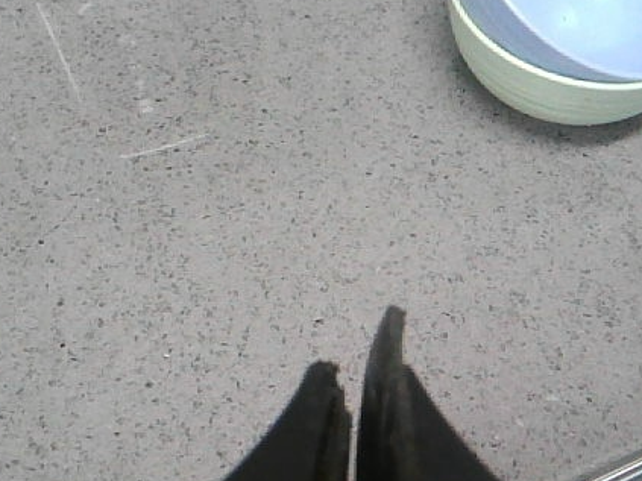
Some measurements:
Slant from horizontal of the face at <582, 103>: 77 deg
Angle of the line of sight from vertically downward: 32 deg
